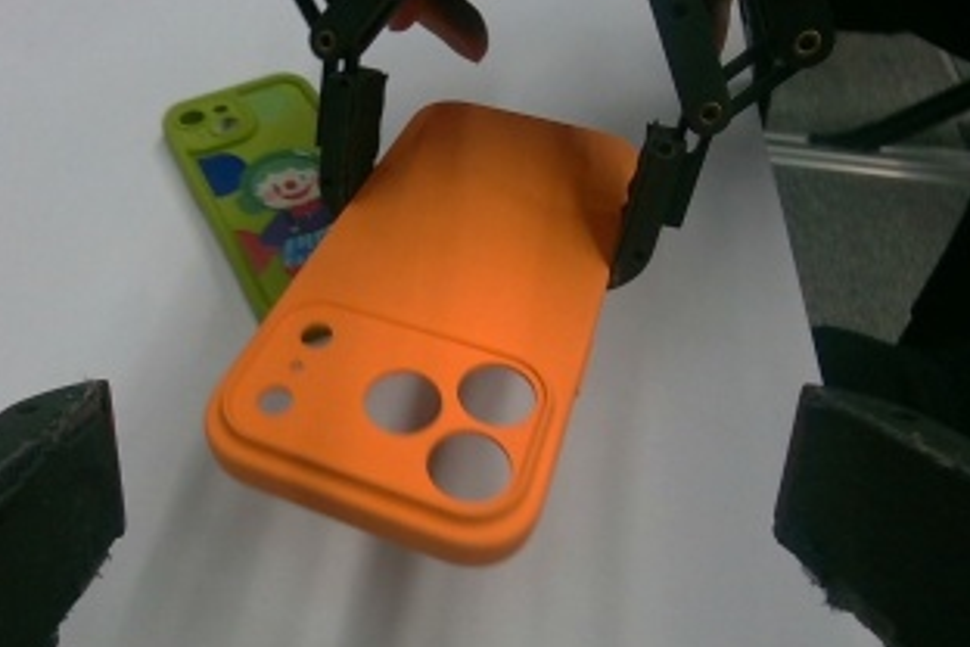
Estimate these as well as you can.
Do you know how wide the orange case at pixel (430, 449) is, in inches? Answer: Edge to edge, the orange case at pixel (430, 449) spans 2.9 in.
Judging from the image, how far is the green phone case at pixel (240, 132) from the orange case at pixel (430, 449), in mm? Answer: Taking depth into account, the green phone case at pixel (240, 132) and the orange case at pixel (430, 449) are 226 mm apart.
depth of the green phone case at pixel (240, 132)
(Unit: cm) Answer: In this image, the depth of the green phone case at pixel (240, 132) is roughly 31.2 cm.
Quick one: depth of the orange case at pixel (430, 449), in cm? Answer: In this image, the depth of the orange case at pixel (430, 449) is roughly 14.0 cm.
